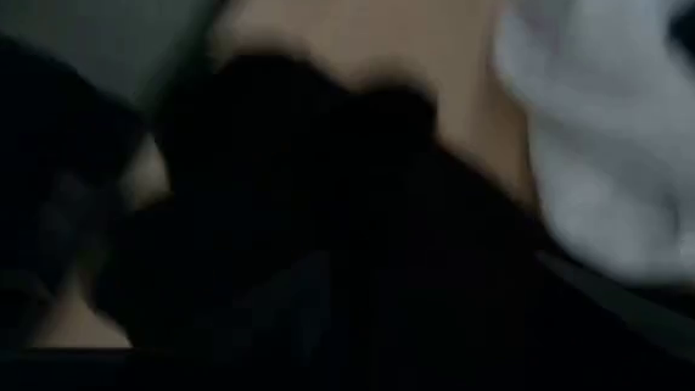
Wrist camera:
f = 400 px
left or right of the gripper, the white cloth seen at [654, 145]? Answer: right
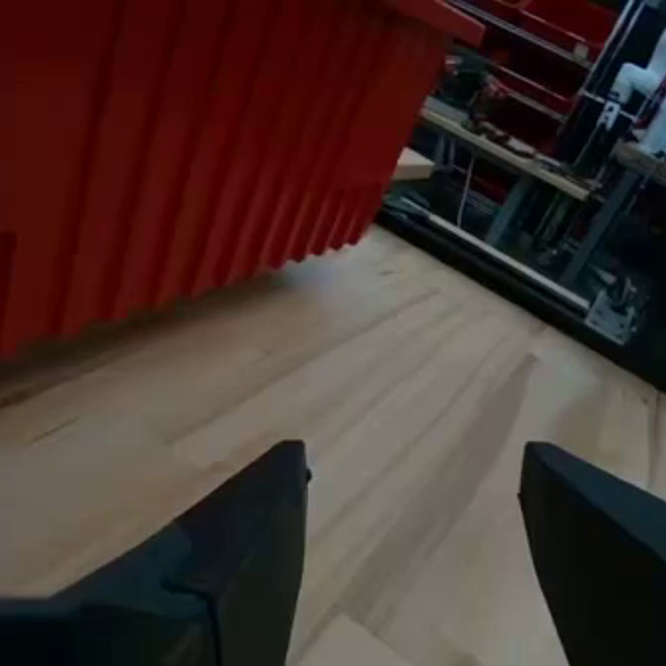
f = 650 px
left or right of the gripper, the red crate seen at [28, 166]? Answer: left
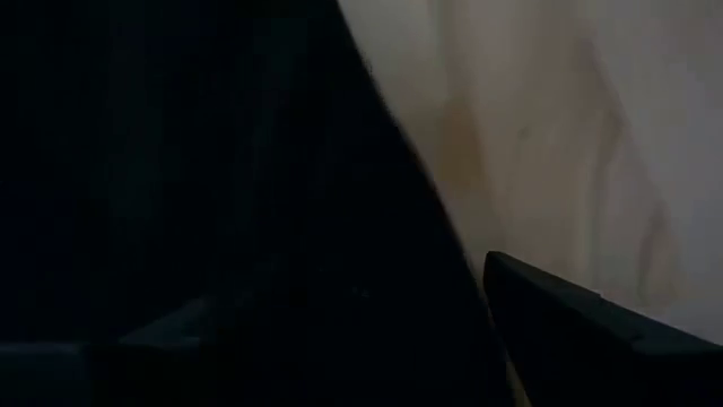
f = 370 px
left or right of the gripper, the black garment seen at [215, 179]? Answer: left
